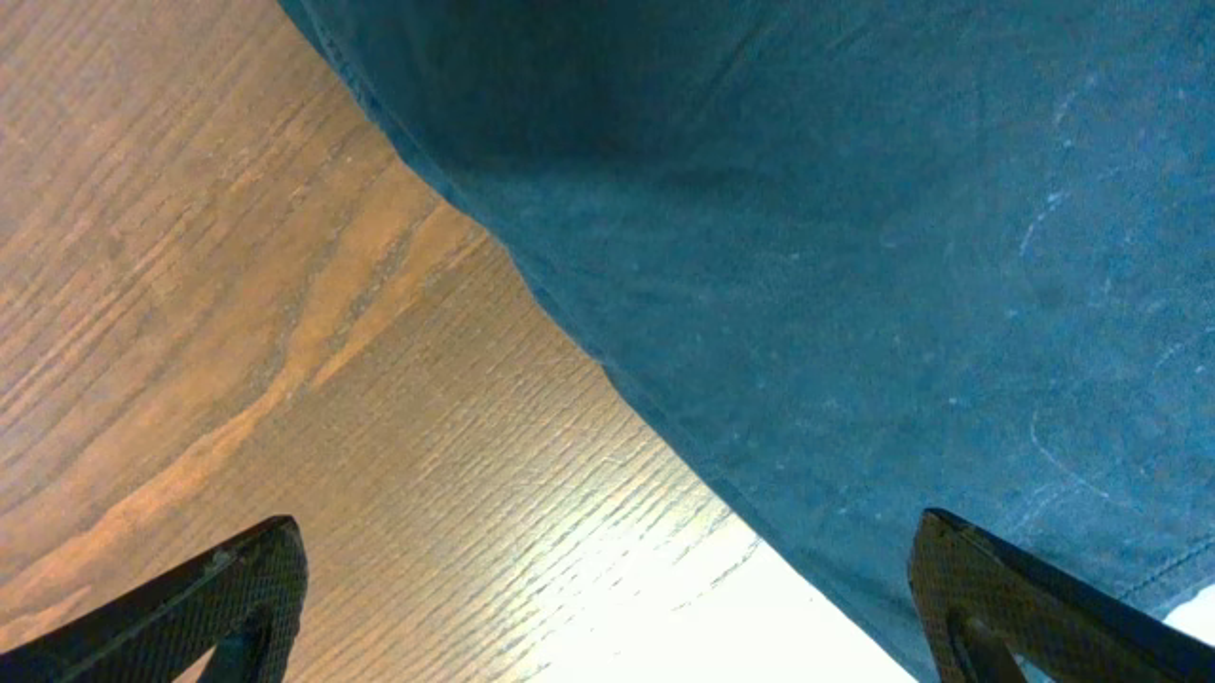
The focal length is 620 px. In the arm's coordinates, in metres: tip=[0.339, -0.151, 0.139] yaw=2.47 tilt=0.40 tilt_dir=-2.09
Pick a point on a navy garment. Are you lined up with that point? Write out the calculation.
Navy garment: at (845, 207)
Going straight down, the gripper lands at: (629, 412)
Offset right in the picture ≈ 0.078 m
Offset up in the picture ≈ 0.077 m
Picture right, in the arm's axes = (cos(yaw), sin(yaw)) = (cos(2.47), sin(2.47)) = (-0.783, 0.622)
Picture up, in the arm's axes = (-sin(yaw), cos(yaw)) = (-0.622, -0.783)
Move = offset right × picture right + offset up × picture up = 0.078 × (-0.783, 0.622) + 0.077 × (-0.622, -0.783) = (-0.109, -0.012) m
New position = tip + move = (0.339, -0.151) + (-0.109, -0.012) = (0.230, -0.163) m
Length of the move = √((-0.109)² + (-0.012)²) = 0.110 m
Lined up (within 0.02 m)? 0.110 ≥ 0.02, so no
